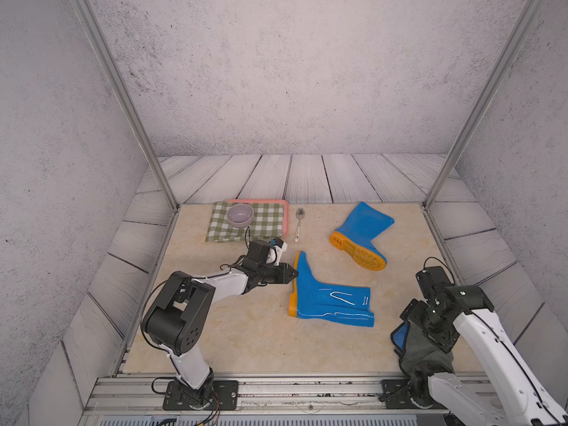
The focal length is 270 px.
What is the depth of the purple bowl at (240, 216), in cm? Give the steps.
Opposite edges: (226, 216), (253, 216)
True span: about 11.4 cm
Span in the image = 253 - 226 = 27 px
Distance from the camera = focal length * true span / span in the image = 270 * 11.4 / 27 = 114.0 cm
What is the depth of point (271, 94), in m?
0.902
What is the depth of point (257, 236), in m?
1.080
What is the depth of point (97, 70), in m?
0.782
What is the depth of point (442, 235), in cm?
117.6
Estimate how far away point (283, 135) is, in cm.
102.1
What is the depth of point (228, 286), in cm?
61.3
